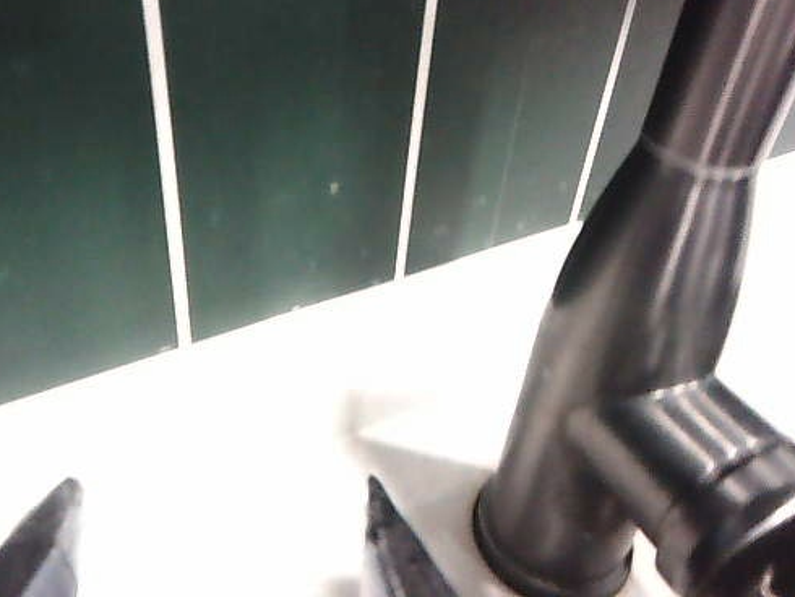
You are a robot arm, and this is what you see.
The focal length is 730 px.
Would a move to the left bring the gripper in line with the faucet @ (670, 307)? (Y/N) N
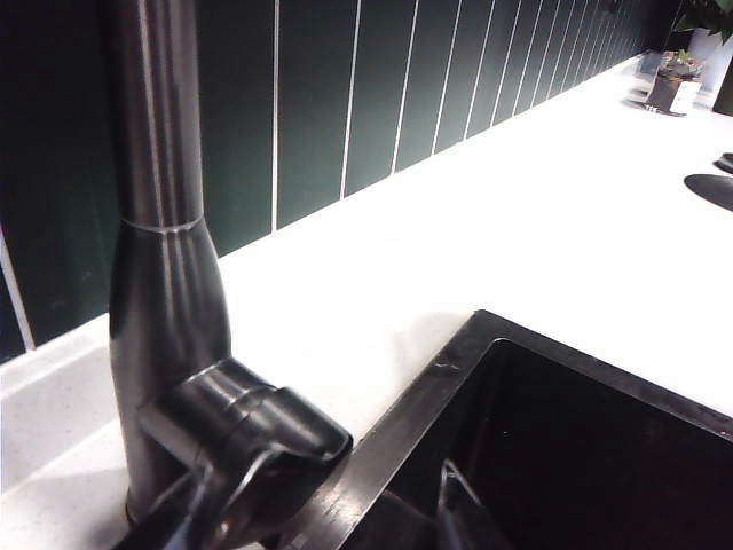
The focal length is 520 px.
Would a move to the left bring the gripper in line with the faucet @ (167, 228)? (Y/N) Y
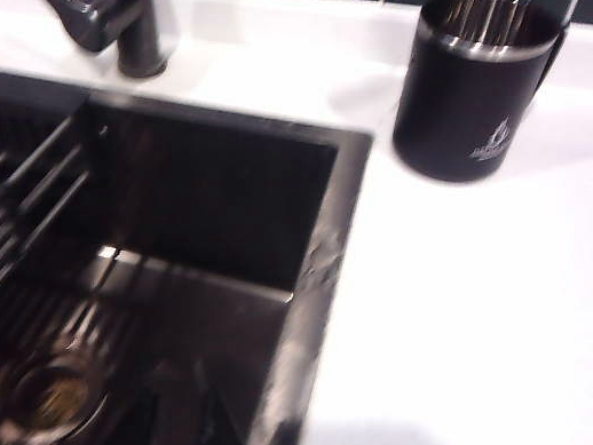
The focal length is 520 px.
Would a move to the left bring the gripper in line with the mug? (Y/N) N
